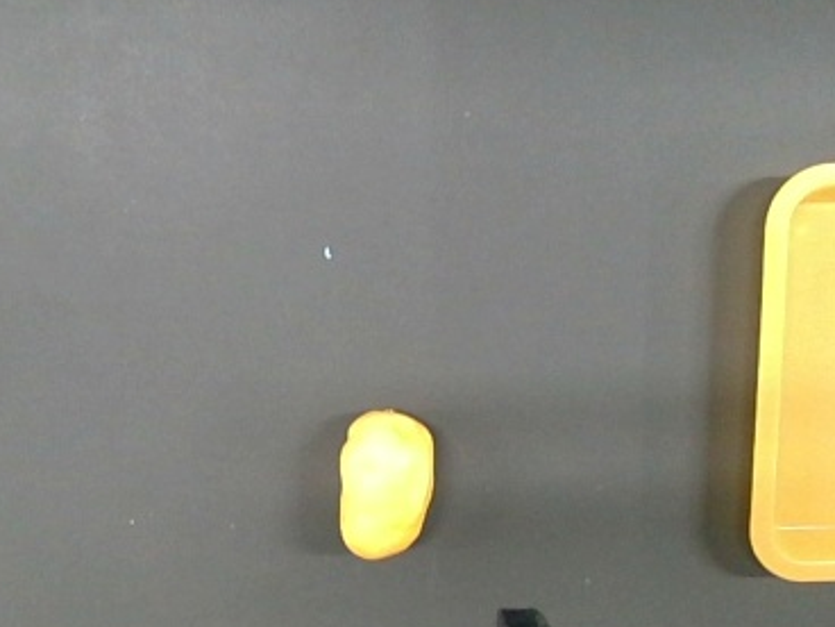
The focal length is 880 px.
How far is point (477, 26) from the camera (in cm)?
53.7
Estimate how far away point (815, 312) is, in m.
0.552
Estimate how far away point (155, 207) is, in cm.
55.6
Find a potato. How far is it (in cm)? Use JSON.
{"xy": [382, 485], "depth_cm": 52.8}
